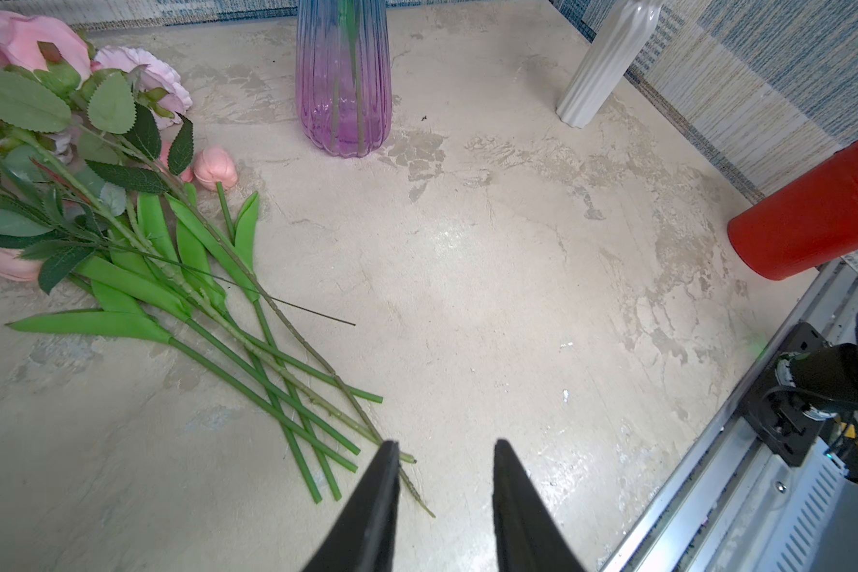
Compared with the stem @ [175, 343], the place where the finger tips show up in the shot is lower.
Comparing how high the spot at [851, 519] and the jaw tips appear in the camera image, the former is lower.
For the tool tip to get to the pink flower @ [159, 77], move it 27.7cm left, 10.4cm up and 29.4cm forward.
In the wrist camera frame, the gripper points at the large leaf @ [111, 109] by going up.
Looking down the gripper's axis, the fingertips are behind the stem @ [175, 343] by 14.1cm.
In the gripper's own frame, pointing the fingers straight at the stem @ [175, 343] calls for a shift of 21.3cm left and 7.2cm down.
